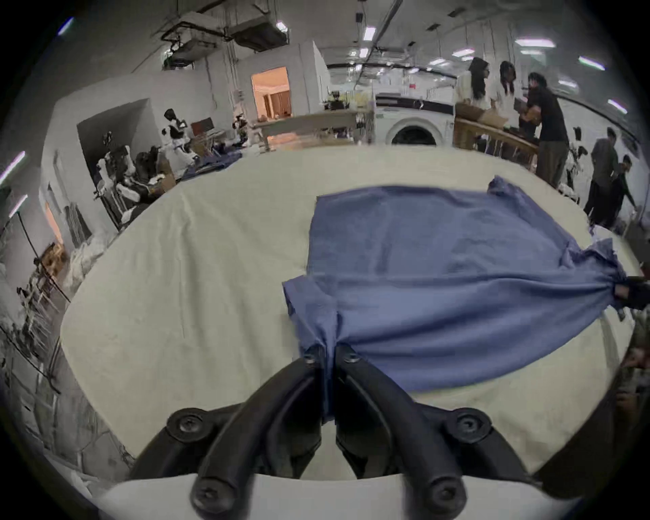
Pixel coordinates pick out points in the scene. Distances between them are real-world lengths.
The vector from the point at (412, 274) to the point at (372, 310) has a length of 64 millimeters.
In the comparison between the point at (212, 302) and the point at (434, 136), the closer to the camera is the point at (212, 302).
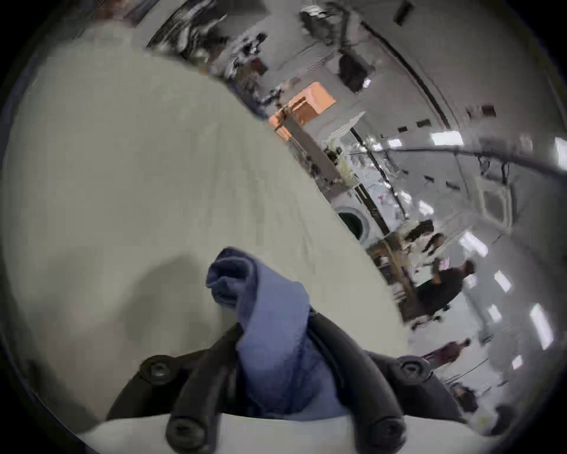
The vector from the point at (387, 256) to the point at (388, 287) has a length of 400 millimeters.
In the comparison between the point at (387, 256) and the point at (199, 124), the closer to the camera is the point at (199, 124).
